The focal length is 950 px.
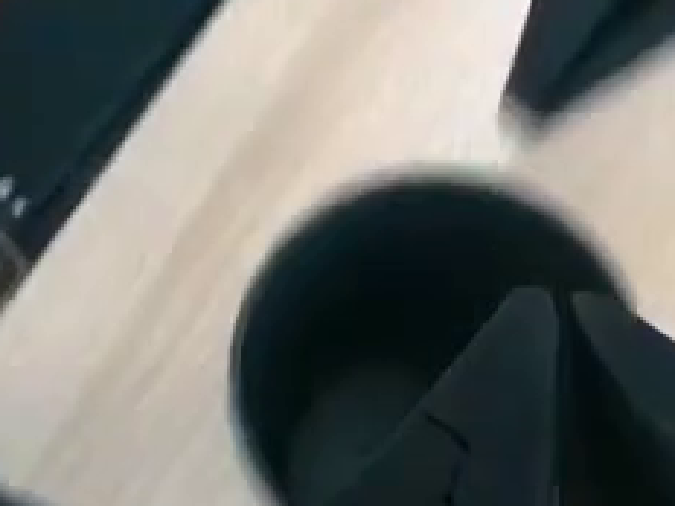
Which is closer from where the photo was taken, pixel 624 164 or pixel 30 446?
pixel 30 446

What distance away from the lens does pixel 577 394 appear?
97 millimetres

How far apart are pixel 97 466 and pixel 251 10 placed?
6.30 inches

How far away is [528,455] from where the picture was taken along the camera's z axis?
2.68 inches

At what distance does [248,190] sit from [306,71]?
49 mm

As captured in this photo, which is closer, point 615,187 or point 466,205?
point 466,205

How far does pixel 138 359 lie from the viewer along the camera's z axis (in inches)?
11.88

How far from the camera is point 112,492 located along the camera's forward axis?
290 mm

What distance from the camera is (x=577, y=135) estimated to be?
33.4 cm

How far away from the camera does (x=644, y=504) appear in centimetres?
7.8

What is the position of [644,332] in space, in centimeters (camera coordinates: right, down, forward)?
(3.0, 0.8, 9.0)

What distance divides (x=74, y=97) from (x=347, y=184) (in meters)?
1.13

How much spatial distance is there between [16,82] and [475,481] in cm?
141.8

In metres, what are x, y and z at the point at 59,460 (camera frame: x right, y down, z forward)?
(-0.077, 0.058, 0.292)

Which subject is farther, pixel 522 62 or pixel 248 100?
pixel 248 100

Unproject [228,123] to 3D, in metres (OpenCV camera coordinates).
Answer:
(-0.035, -0.044, 0.327)

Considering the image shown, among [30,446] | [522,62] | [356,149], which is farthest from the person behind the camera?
[356,149]

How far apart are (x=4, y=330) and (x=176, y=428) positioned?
59 mm

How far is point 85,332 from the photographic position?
0.996 feet

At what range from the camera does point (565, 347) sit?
0.10 metres

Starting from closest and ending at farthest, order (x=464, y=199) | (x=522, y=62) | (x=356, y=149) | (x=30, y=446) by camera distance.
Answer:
(x=464, y=199)
(x=522, y=62)
(x=30, y=446)
(x=356, y=149)

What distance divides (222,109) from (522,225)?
0.17 metres

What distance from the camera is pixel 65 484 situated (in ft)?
0.95
